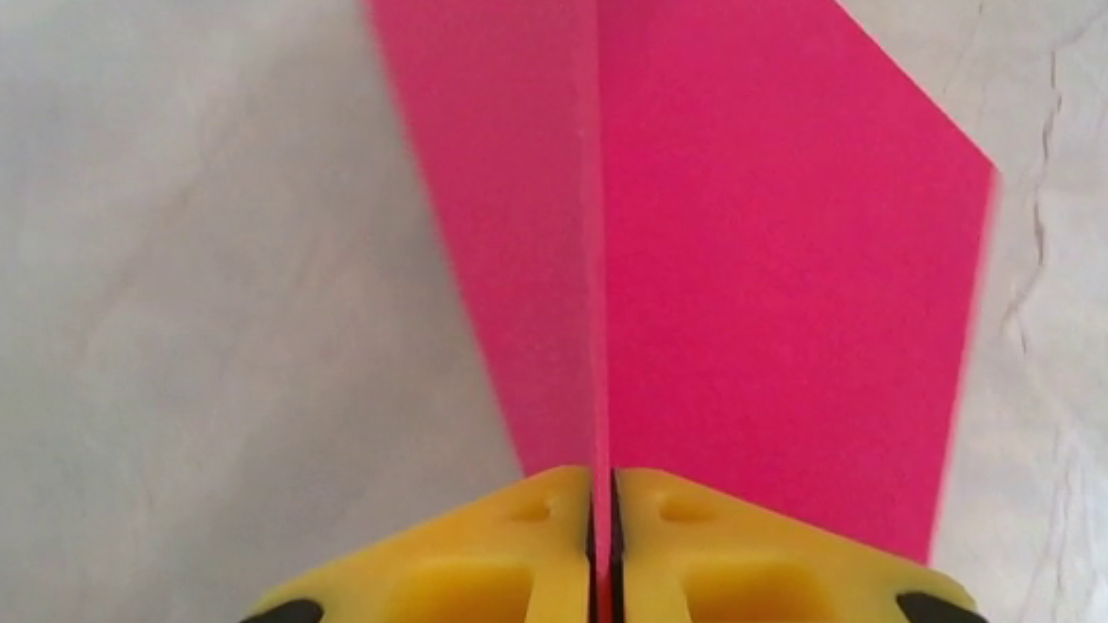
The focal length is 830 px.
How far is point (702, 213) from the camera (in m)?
0.157
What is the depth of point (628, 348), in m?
0.145
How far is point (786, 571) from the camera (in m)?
0.071
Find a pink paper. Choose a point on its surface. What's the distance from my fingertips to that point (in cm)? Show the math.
Where the fingertips would meet: pixel (606, 513), depth: about 9.3 cm
Pink paper: pixel (795, 198), depth: about 15.9 cm
Ahead = object depth - fingertip depth = 15.9 - 9.3 = 6.6 cm
Right of the fingertips: about 3.7 cm
Down from the fingertips: about -3.6 cm
Straight-line distance = sqrt(ahead^2 + right^2 + down^2) = sqrt(6.6^2 + 3.7^2 + (-3.6)^2) = 8.4 cm
